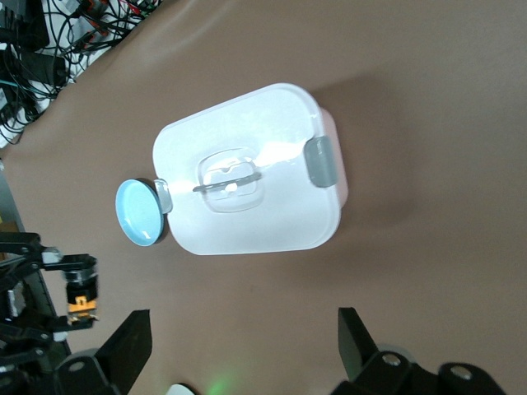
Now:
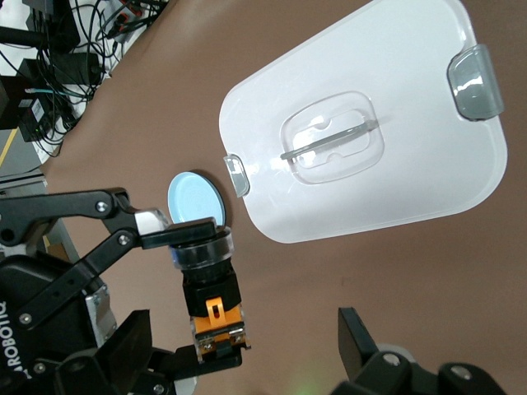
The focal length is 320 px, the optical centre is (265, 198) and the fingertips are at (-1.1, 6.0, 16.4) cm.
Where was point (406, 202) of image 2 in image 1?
[277, 235]
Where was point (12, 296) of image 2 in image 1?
out of view
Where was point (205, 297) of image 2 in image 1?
[76, 295]
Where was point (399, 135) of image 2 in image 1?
[274, 187]
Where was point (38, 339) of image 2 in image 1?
out of view
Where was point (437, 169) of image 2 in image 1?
[296, 216]
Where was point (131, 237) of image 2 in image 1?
[38, 264]
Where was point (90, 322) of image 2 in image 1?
[10, 303]
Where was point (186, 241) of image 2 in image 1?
[69, 269]
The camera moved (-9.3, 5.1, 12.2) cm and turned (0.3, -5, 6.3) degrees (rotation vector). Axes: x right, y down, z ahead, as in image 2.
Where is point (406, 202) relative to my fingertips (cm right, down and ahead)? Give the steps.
In image 1: (277, 235)
Lens distortion: small
With the camera's turn undone = (277, 235) rotated by (-0.3, 5, -6.3) degrees = (309, 234)
Parallax in x = 309 − 406 = -97 px
Pixels from centre = 309 − 265 = 44 px
Depth = (focal length × move right − pixels from centre × move ahead) ÷ parallax = (320 × (-9.3) − 44 × 12.2) ÷ (-97) = (-2976 − 536.8) ÷ (-97) = -3512.8 ÷ (-97) = 36.2 cm
Right of the camera = (x − centre x) × depth ÷ focal length = (406 − 265) × 36.2 ÷ 320 = 16.0 cm
Down from the camera = (y − centre y) × depth ÷ focal length = (202 − 198) × 36.2 ÷ 320 = 0.5 cm
From the fingertips = (right, down, depth) − fingertips = (16.0, 0.5, 36.2) − (-1.1, 6.0, 16.4) = (17.1, -5.5, 19.8) cm
Would the fingertips close on that exact spot? no
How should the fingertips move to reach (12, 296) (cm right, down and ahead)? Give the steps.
In image 1: out of view, so can't triangulate
Estimated depth ≈ 18.9 cm
Right of the camera ≈ -15.1 cm
Down from the camera ≈ 5.9 cm
From the fingertips = (right, down, depth) − fingertips = (-15.1, 5.9, 18.9) − (-1.1, 6.0, 16.4) = (-14.0, -0.1, 2.5) cm
Would the fingertips close on that exact spot? no
